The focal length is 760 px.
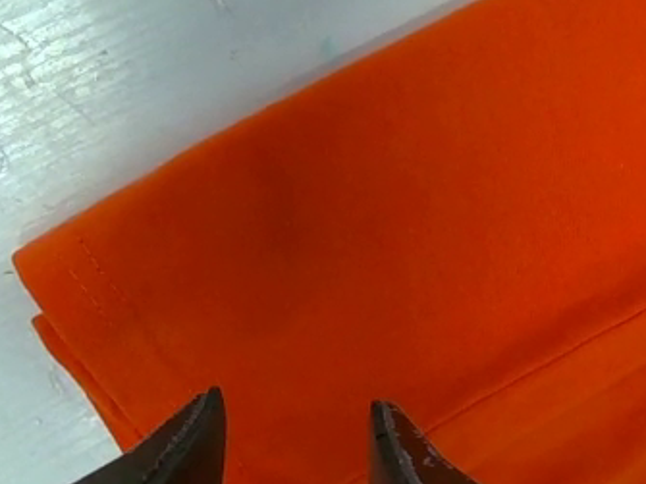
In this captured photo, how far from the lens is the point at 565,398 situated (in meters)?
0.224

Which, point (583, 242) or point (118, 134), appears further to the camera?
point (583, 242)

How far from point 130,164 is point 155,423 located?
6.9 cm

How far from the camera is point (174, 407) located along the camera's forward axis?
0.201 m

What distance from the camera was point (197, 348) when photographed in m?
0.199

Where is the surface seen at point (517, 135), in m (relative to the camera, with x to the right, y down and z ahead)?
(0.052, -0.028, 0.204)

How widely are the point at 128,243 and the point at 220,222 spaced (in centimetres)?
2.3

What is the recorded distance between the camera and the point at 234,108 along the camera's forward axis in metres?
0.197

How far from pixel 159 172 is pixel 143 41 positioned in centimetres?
3.2

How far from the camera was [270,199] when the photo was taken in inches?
7.66

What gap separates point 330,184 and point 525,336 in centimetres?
7.5

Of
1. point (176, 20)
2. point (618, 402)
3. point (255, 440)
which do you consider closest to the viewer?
point (176, 20)

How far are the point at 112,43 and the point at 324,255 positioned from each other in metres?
0.074

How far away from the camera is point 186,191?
189 mm

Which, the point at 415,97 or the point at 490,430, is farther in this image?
the point at 490,430

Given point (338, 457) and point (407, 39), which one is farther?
point (338, 457)

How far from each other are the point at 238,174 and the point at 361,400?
0.243 feet

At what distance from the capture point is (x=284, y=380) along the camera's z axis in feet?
0.683

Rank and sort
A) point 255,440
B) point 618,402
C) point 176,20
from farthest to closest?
point 618,402 → point 255,440 → point 176,20

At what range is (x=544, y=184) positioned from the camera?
0.685 feet

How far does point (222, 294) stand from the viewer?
198 millimetres

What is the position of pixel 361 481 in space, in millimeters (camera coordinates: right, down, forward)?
(12, 72, 221)

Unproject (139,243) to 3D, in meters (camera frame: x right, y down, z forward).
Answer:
(-0.045, 0.001, 0.188)
